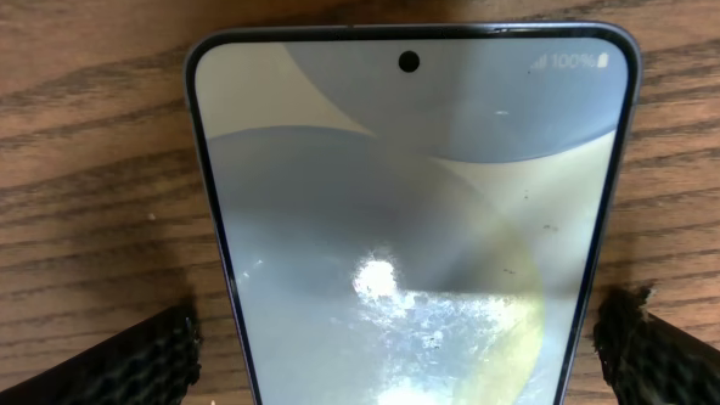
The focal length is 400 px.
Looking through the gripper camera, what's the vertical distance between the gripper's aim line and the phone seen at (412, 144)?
About 0.048 m up.

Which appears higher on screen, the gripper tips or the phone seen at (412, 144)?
In the photo, the phone seen at (412, 144) appears higher than the gripper tips.

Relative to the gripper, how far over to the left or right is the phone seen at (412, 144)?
About 0.005 m right.

